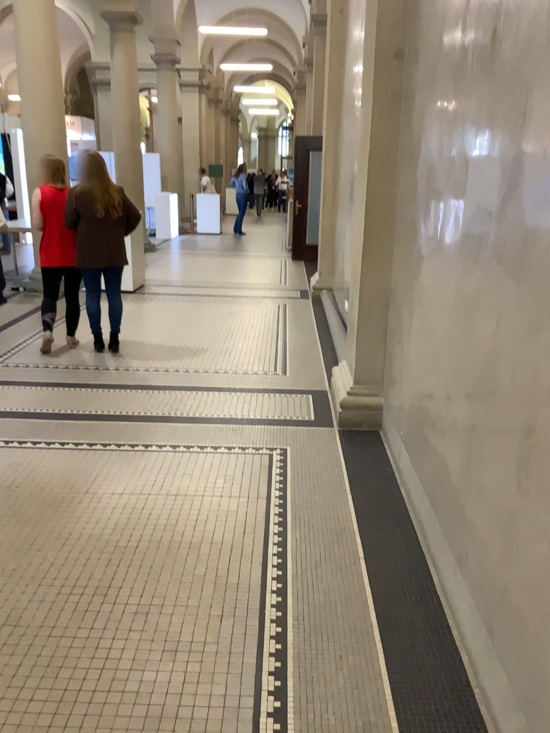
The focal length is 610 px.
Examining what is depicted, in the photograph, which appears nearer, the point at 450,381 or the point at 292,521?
the point at 450,381

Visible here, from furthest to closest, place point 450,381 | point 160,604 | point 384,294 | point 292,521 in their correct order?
point 384,294 > point 292,521 > point 450,381 > point 160,604

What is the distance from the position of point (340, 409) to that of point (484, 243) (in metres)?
2.20

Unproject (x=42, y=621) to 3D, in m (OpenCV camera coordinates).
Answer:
(-0.81, 0.89, 2.12)

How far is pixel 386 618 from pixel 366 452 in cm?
141

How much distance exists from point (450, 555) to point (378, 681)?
0.55 m

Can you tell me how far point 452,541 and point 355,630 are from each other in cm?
47

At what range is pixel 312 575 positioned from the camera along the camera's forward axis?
2406 mm

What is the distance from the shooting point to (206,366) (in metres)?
4.87

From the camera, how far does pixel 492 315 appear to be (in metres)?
1.90

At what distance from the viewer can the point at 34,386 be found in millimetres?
4371

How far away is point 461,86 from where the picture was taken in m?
2.32

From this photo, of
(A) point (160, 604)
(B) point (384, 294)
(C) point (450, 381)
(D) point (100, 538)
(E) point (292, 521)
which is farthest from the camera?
(B) point (384, 294)

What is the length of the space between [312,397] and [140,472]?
1.47 metres

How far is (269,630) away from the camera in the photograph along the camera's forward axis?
2.12 meters

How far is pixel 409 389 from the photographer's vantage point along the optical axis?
120 inches

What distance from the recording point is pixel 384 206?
3.60m

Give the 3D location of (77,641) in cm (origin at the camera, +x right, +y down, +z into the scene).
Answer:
(-66, 92, 203)

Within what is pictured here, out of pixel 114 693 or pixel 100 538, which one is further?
pixel 100 538

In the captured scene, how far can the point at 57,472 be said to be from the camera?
317 cm

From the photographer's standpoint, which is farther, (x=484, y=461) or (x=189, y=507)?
(x=189, y=507)

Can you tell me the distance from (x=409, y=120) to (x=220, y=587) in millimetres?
2393

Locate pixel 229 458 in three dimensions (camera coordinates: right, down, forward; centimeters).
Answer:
(-26, 52, 337)
